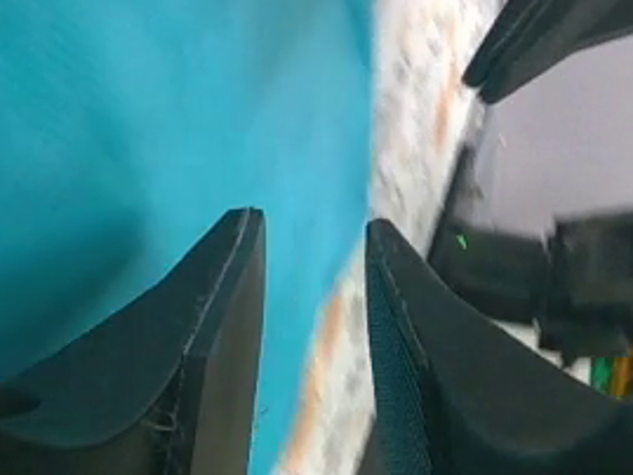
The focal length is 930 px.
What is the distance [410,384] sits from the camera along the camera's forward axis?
0.269 feet

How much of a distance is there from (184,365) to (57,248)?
0.07 meters

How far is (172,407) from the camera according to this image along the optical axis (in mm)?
76

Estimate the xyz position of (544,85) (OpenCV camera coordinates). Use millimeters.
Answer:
(211, -140, 843)

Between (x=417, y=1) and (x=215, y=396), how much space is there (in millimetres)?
381

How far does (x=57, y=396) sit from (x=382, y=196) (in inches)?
13.81

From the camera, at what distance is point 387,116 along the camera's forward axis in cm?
41.2

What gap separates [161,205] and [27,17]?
0.06m

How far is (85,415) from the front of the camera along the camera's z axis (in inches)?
2.89

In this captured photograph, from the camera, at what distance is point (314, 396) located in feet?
1.19

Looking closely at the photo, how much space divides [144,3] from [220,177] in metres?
0.05

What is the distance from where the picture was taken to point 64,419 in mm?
72

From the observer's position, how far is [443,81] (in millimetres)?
541

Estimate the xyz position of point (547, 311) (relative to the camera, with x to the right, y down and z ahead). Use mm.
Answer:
(143, 45, 582)

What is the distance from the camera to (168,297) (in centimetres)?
10.5

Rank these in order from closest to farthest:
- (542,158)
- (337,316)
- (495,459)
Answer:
(495,459) → (337,316) → (542,158)

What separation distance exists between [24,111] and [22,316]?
0.103 ft

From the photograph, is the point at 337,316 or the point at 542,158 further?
the point at 542,158

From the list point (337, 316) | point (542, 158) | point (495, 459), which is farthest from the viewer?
point (542, 158)

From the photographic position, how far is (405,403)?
7.7 centimetres

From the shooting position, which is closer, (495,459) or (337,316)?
(495,459)

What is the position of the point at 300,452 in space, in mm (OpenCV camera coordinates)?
(-6, 80, 358)
